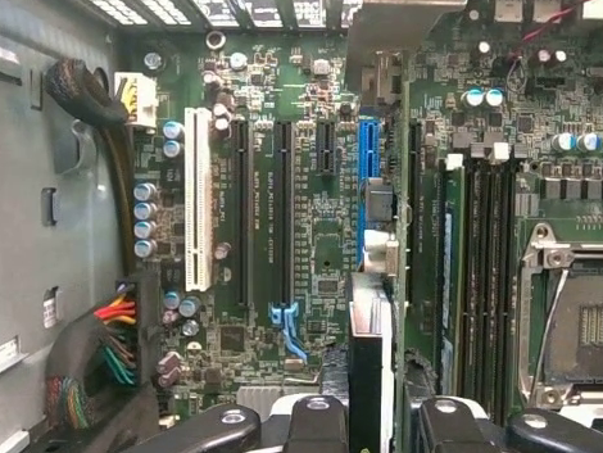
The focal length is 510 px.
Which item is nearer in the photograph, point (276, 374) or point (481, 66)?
point (481, 66)

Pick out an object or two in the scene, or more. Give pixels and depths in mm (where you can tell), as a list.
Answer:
- motherboard (313, 236): 251 mm
- empty processor socket (598, 320): 244 mm
- gpu (368, 403)

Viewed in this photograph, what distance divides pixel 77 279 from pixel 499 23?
0.221 m

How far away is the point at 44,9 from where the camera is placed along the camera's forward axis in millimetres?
188

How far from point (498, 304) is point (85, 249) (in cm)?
19.4

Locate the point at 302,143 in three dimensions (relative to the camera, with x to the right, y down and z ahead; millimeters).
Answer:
(1, -41, 247)

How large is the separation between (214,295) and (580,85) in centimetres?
20.8

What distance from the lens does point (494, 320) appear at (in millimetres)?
247

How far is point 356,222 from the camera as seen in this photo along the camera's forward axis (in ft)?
0.816

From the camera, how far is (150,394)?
23.4 centimetres

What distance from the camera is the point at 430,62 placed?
23.9cm

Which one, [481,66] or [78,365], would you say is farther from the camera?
[481,66]

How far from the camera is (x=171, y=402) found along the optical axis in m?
0.262

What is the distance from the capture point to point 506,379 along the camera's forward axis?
0.249 meters

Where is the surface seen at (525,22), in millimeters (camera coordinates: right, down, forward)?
(105, -95, 224)

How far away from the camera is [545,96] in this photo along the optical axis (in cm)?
23.6

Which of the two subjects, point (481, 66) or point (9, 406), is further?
point (481, 66)

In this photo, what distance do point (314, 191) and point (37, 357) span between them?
0.134m
